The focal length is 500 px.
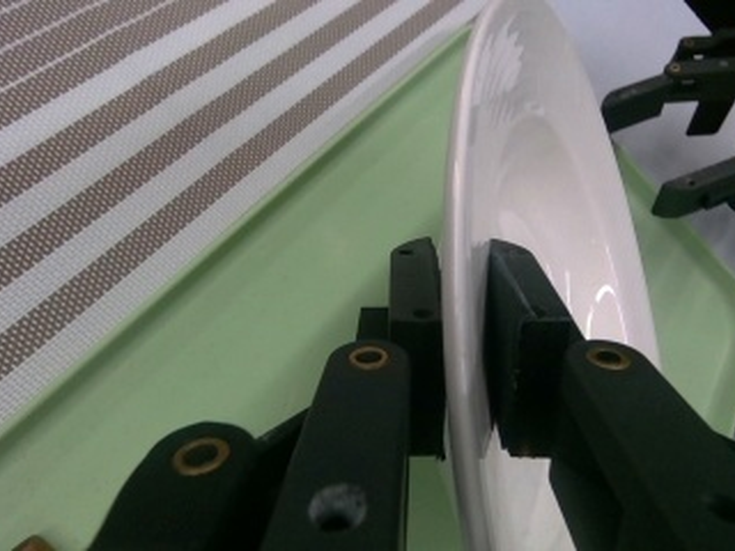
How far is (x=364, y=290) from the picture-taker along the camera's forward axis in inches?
8.71

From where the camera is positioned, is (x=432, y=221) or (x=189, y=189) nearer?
(x=189, y=189)

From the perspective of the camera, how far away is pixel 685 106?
358 millimetres

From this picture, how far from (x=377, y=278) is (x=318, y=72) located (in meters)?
0.109

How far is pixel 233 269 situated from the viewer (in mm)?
203

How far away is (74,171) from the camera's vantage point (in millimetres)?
196

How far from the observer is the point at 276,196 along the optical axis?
211mm

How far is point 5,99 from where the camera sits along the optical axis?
19.5 cm

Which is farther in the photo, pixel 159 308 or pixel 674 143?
pixel 674 143

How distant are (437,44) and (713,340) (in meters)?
0.249

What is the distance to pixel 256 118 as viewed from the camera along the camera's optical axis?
0.754 ft

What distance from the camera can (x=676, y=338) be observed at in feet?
0.939

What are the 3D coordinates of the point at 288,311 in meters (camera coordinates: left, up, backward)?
(0.032, -0.015, -0.207)

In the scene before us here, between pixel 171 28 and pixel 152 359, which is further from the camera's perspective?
pixel 171 28

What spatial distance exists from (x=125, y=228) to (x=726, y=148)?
0.414 m

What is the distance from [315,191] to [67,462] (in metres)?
0.136

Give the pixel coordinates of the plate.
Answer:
[545,196]

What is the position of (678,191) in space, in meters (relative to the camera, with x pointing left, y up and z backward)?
(-0.152, 0.041, -0.231)
